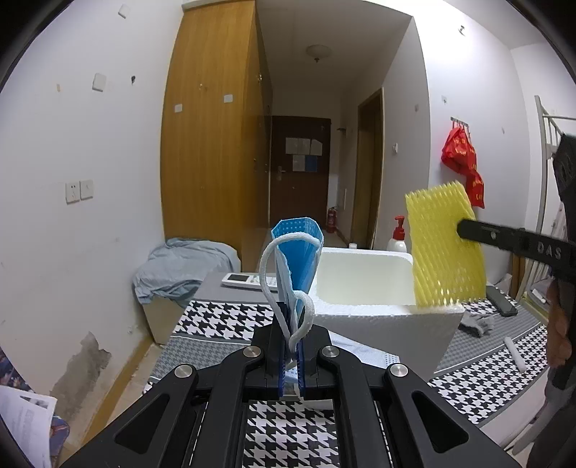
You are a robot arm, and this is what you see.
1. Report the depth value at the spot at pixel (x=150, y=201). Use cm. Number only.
122.4
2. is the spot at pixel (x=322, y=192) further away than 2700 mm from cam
Yes
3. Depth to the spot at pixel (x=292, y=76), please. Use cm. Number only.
265.7
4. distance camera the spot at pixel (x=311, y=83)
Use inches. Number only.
114.7
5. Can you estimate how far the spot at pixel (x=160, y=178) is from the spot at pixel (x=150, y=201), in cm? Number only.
21.6
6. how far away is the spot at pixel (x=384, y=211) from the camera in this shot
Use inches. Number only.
79.2
